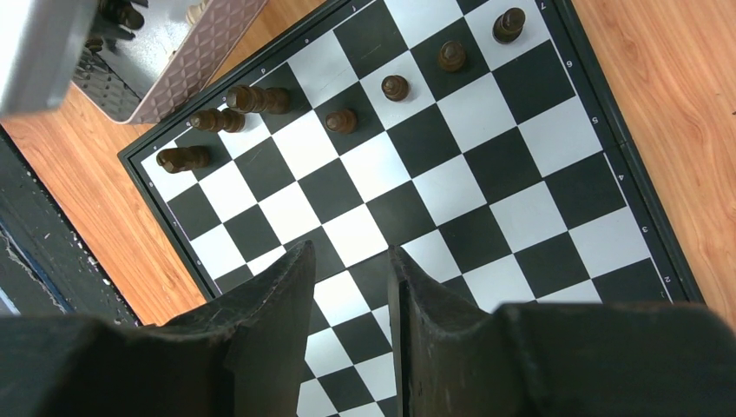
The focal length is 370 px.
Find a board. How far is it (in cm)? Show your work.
Location: (483, 174)
Edges: (202, 290), (616, 106)
Span in pixels = √((616 - 202)² + (290 - 106)²) = 453 px
True span ≈ 31.2 cm
Distance from the camera = focal length × true span / span in pixels = 370 × 31.2 / 453 = 25.5 cm
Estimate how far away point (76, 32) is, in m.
0.10
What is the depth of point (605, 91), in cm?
20.7
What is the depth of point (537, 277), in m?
0.24
